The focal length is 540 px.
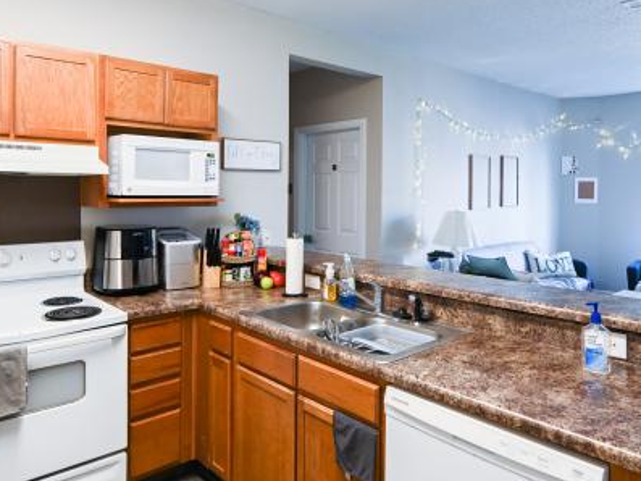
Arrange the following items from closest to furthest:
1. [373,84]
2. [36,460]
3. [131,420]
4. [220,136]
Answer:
1. [36,460]
2. [131,420]
3. [220,136]
4. [373,84]

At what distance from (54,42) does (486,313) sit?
2503 mm

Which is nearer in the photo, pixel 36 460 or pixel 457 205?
pixel 36 460

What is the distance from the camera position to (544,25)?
4.12 meters

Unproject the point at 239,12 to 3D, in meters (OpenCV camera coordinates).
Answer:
(-0.55, -1.54, 3.59)

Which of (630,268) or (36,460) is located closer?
(36,460)

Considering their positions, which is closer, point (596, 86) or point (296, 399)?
point (296, 399)

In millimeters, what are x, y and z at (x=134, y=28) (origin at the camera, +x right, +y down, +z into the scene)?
(-1083, -1230, 3062)

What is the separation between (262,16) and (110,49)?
3.93 ft

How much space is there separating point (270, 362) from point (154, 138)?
130 centimetres

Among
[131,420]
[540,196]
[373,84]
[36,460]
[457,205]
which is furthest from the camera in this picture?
[540,196]

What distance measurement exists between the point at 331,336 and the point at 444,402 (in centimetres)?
78

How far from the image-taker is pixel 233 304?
8.32ft

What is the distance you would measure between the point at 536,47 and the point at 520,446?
4318 mm

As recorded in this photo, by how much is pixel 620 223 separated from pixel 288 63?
529cm

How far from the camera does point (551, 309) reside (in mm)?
1890

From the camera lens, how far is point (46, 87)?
2.38 metres

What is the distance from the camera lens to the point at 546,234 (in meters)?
7.40

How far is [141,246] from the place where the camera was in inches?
107

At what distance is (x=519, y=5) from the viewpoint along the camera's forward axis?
3.70m

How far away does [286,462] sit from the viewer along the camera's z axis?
2065mm

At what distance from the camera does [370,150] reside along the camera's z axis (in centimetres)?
485

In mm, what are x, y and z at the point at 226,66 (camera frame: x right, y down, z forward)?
(-625, -1143, 3513)
